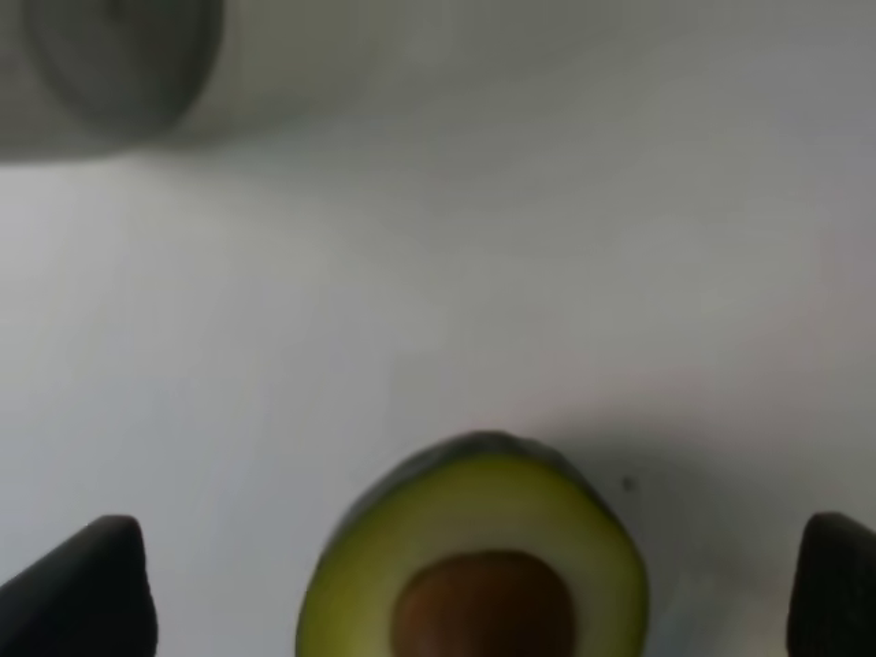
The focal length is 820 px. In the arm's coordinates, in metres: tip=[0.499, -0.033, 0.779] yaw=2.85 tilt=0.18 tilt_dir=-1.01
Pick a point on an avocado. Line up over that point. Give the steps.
Avocado: at (471, 507)
Spot straight below the gripper: (480, 483)
Gap right in the picture ≈ -0.002 m
Gap up in the picture ≈ -0.005 m
Picture right, in the arm's axes = (cos(yaw), sin(yaw)) = (cos(2.85), sin(2.85)) = (-0.958, 0.287)
Picture up, in the arm's axes = (-sin(yaw), cos(yaw)) = (-0.287, -0.958)
Move = gap right * picture right + gap up * picture up = -0.002 * (-0.958, 0.287) + (-0.005) * (-0.287, -0.958) = (0.003, 0.004) m
Goal = tip + move = (0.499, -0.033) + (0.003, 0.004) = (0.502, -0.029) m
Length of the move = sqrt(0.003^2 + 0.004^2) = 0.005 m
Lined up already (within 0.02 m)? 0.005 < 0.02, so yes
